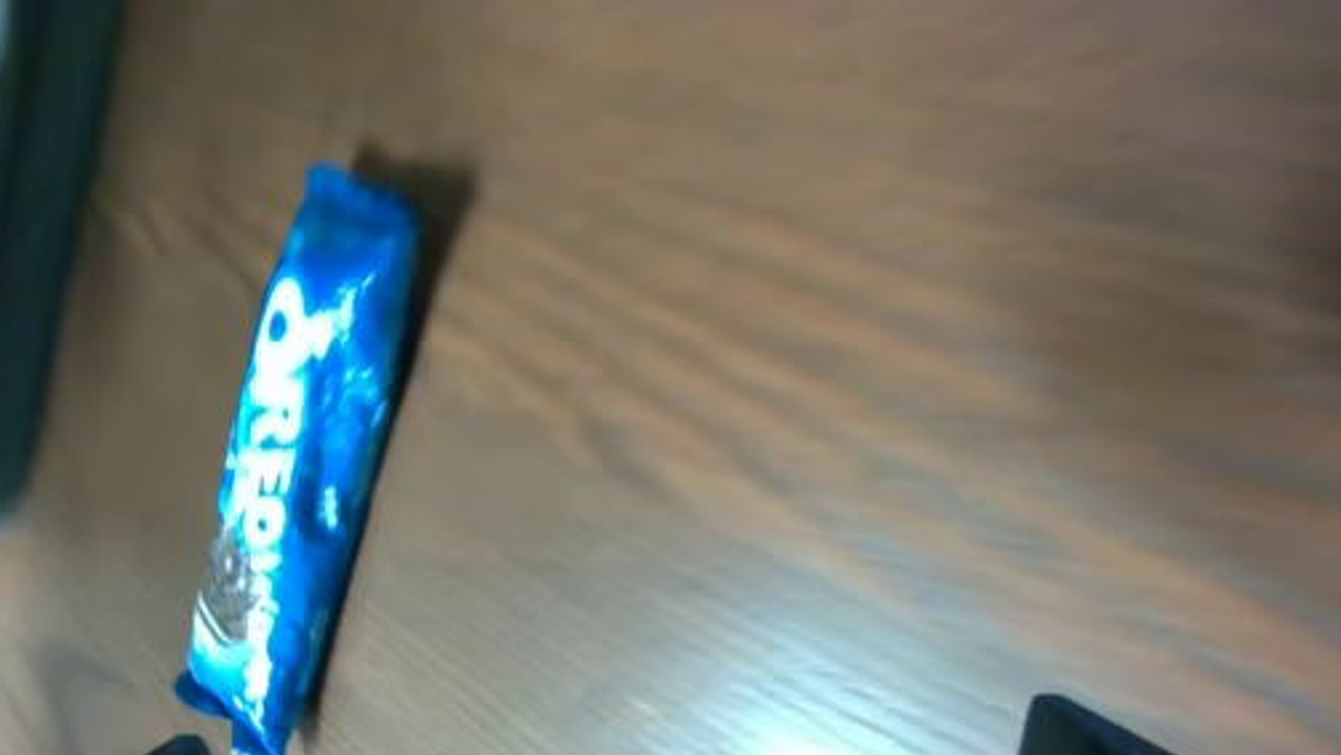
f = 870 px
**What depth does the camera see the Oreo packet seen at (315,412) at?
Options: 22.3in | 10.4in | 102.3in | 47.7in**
10.4in

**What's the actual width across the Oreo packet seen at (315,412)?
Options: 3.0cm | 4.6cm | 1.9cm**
4.6cm

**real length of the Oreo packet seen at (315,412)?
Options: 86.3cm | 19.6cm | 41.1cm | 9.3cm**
19.6cm

